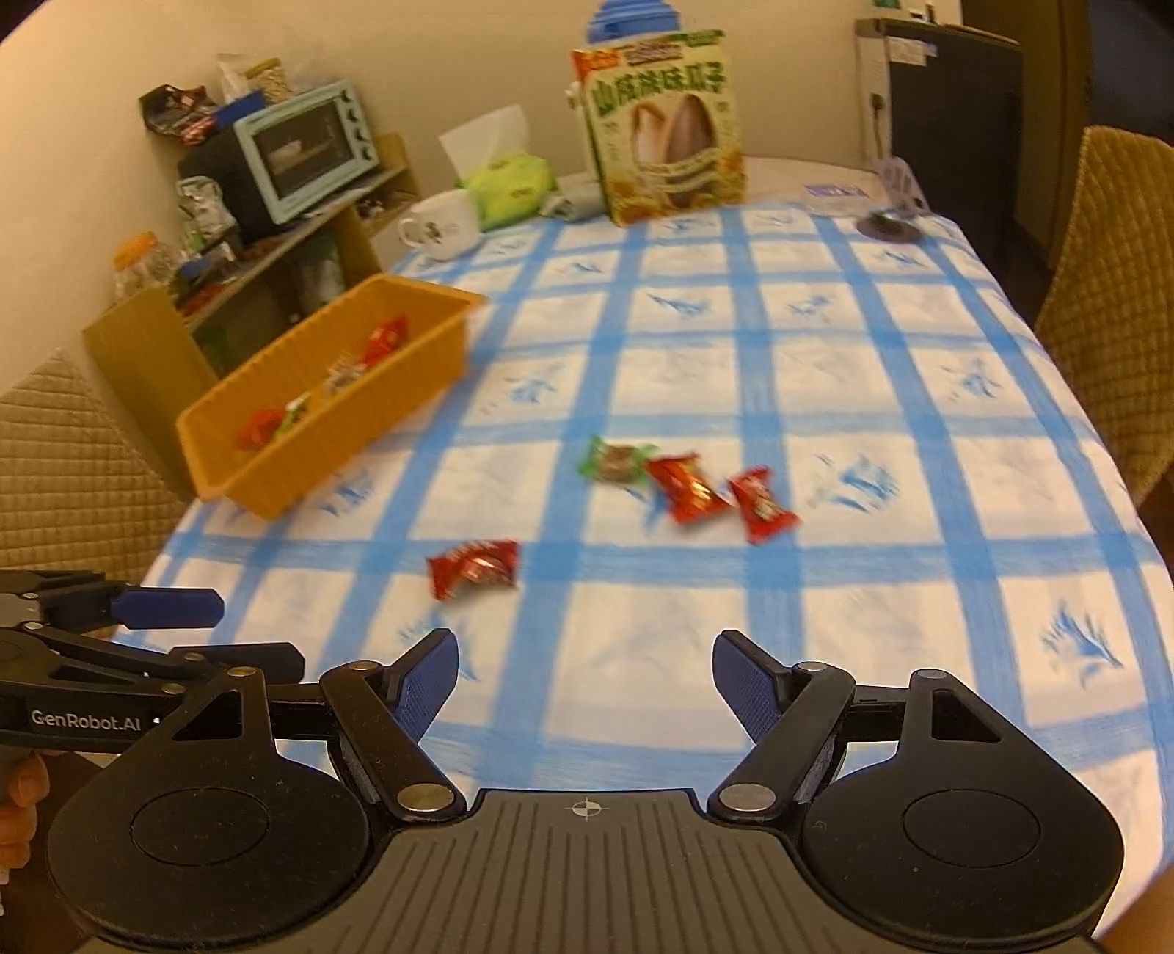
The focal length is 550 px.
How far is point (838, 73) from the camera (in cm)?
86.2
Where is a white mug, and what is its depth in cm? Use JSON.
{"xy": [446, 227], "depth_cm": 64.2}
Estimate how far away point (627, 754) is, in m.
0.23
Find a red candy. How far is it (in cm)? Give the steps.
Location: (764, 518)
Endpoints: (744, 471), (776, 533)
Apparent size = sqrt((776 - 744)**2 + (533 - 471)**2) = 70 px
True size ~ 3.8 cm
Depth = focal length * true size / apparent size = 550 * 3.8 / 70 = 29.9 cm
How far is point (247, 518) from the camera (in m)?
0.40
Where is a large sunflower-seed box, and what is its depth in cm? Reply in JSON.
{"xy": [658, 97], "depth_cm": 51.2}
